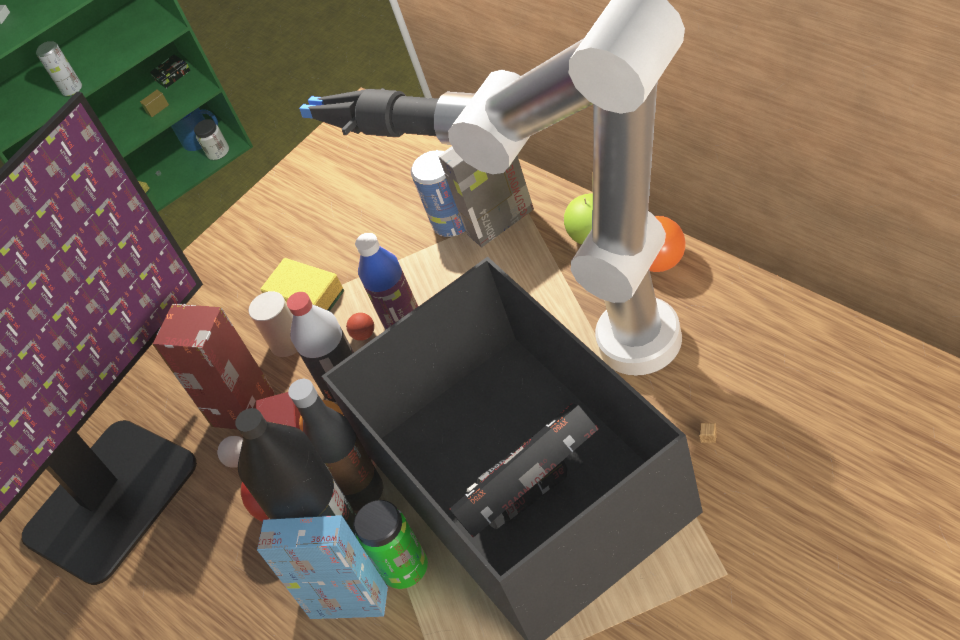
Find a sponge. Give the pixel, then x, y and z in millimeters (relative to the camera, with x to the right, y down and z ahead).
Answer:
(305,280), at (-254, -57, 1909)

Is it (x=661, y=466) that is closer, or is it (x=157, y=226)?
(x=661, y=466)

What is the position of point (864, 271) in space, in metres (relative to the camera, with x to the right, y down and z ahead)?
(0.546, -0.069, 1.862)

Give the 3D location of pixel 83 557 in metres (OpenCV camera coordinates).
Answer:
(-0.525, 0.314, 1.735)

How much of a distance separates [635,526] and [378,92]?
0.62 metres

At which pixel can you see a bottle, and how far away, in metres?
(384,281), 1.755 metres

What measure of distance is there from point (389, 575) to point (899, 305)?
831mm

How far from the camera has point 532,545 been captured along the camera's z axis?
5.216ft

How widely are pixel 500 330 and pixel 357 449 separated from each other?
274 millimetres

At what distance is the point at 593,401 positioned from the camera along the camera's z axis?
1.65 m

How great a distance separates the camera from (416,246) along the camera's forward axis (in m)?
1.95

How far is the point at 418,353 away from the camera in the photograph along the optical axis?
5.549 feet

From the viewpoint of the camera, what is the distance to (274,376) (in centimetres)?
186.3

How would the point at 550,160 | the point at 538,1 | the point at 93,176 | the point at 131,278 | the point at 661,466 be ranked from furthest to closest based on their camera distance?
the point at 550,160
the point at 538,1
the point at 131,278
the point at 93,176
the point at 661,466

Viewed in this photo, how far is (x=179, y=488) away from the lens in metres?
1.77

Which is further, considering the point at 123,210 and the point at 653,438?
the point at 123,210

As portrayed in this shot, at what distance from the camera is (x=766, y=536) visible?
1528 millimetres

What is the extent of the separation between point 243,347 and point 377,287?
0.20 m

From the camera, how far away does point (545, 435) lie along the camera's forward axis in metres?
1.54
